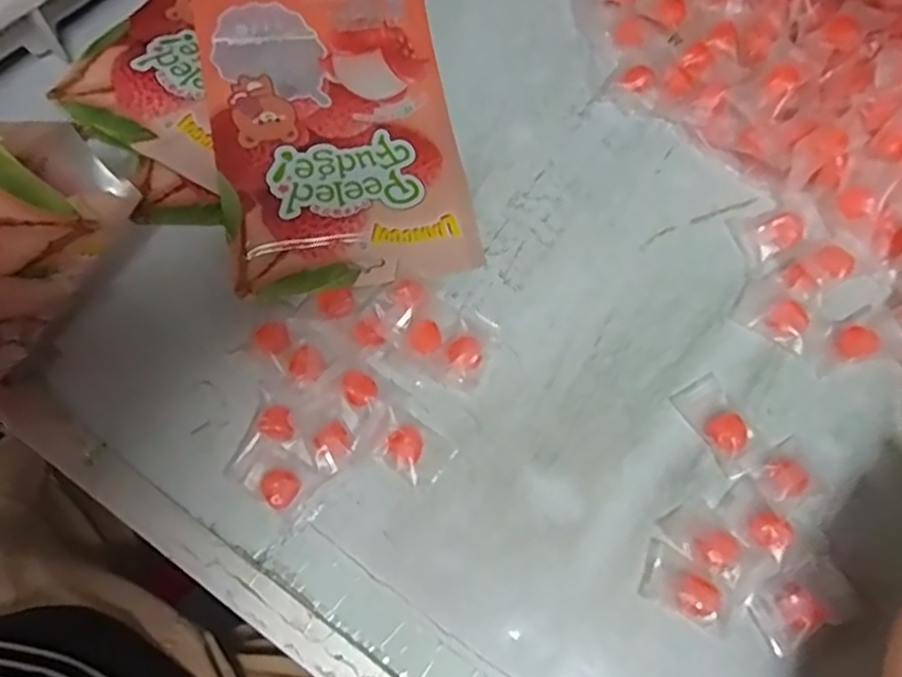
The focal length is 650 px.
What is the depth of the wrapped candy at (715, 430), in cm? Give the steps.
Endpoints: (690, 384), (755, 470)
True size ~ 6.3 cm
Apparent size = sqrt((755 - 690)**2 + (470 - 384)**2) = 108 px
Depth = focal length * true size / apparent size = 650 * 6.3 / 108 = 37.9 cm
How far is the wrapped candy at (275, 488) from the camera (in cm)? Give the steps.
Endpoints: (242, 446), (306, 511)
True size ~ 5.2 cm
Apparent size = sqrt((306 - 242)**2 + (511 - 446)**2) = 91 px
Depth = focal length * true size / apparent size = 650 * 5.2 / 91 = 37.1 cm
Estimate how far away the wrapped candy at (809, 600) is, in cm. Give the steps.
Endpoints: (759, 629), (845, 576)
True size ~ 5.4 cm
Apparent size = sqrt((845 - 759)**2 + (629 - 576)**2) = 101 px
Depth = focal length * true size / apparent size = 650 * 5.4 / 101 = 34.8 cm
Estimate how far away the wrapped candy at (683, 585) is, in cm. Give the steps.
Endpoints: (645, 564), (729, 607)
True size ~ 5.1 cm
Apparent size = sqrt((729 - 645)**2 + (607 - 564)**2) = 94 px
Depth = focal length * true size / apparent size = 650 * 5.1 / 94 = 35.3 cm
